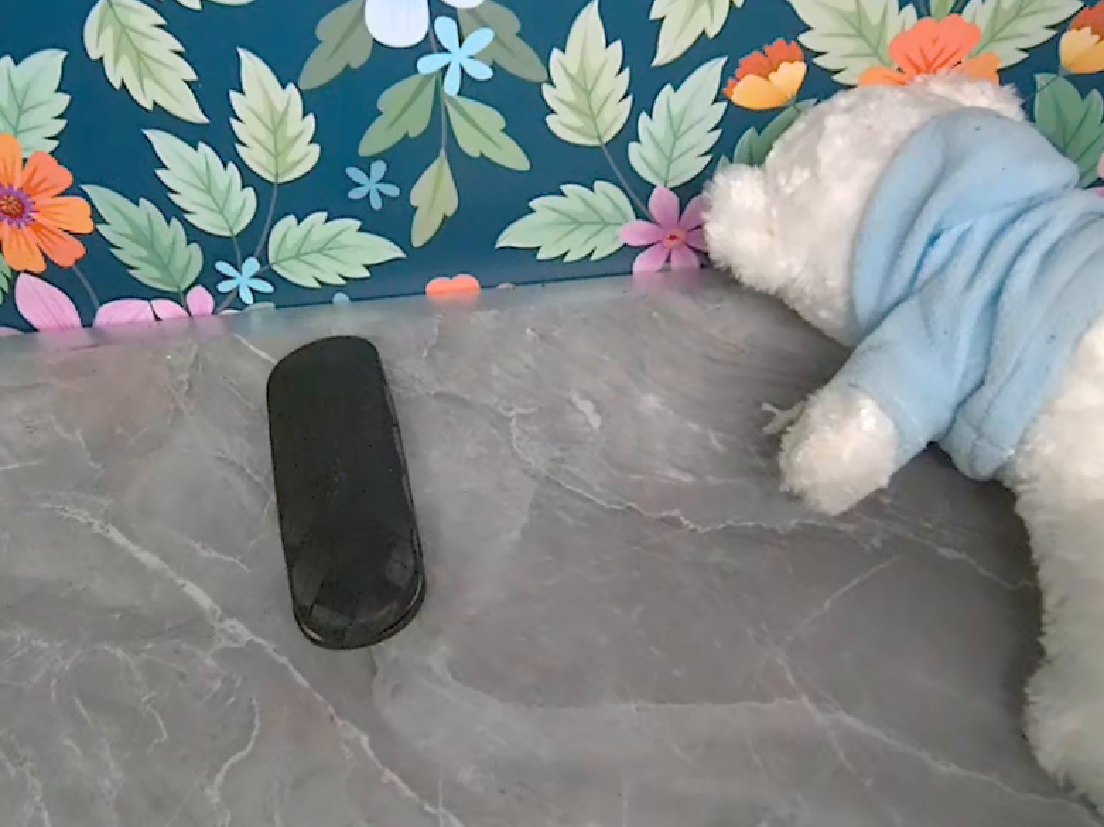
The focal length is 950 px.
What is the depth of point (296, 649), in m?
0.410
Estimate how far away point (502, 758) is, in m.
0.368
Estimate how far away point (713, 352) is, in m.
0.494
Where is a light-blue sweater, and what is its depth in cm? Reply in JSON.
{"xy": [997, 257], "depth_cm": 36.0}
